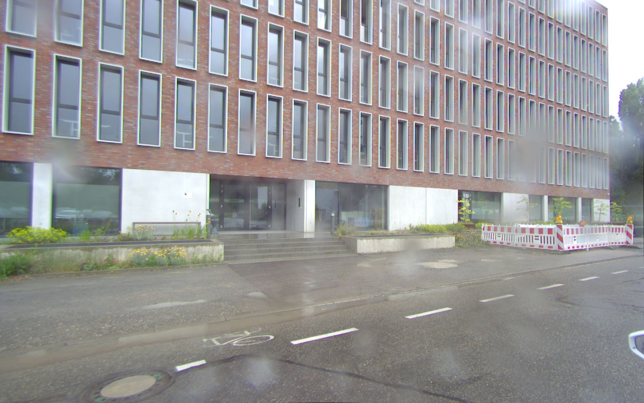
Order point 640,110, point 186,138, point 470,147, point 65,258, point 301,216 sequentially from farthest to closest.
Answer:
point 640,110 → point 470,147 → point 301,216 → point 186,138 → point 65,258

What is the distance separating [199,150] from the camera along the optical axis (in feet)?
47.6

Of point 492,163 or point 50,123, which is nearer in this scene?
point 50,123

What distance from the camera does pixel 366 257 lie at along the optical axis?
1327 centimetres

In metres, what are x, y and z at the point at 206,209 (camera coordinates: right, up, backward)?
(-4.46, -0.22, -12.47)

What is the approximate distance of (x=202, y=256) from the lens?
10057 millimetres

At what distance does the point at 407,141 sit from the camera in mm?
20367

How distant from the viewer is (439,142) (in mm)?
21668

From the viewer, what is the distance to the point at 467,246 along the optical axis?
1417 centimetres

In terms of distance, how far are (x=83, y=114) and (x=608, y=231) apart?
24.0 metres

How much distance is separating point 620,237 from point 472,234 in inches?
309

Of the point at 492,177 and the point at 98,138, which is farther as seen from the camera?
the point at 492,177

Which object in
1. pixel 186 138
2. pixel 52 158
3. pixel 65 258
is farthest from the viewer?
pixel 186 138

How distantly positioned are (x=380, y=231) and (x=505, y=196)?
15.7m

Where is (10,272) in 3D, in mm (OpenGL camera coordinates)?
(-7339, -1536, -7721)

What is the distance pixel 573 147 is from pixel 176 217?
33172 mm

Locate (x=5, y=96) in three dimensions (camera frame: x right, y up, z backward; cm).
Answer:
(-1129, 366, -1170)

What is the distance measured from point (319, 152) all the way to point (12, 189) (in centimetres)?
1260

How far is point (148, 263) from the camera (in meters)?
9.16

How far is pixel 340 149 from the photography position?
61.1 ft

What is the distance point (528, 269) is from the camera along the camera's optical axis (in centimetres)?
918

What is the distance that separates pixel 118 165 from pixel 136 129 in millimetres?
1574

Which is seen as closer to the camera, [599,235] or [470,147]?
[599,235]
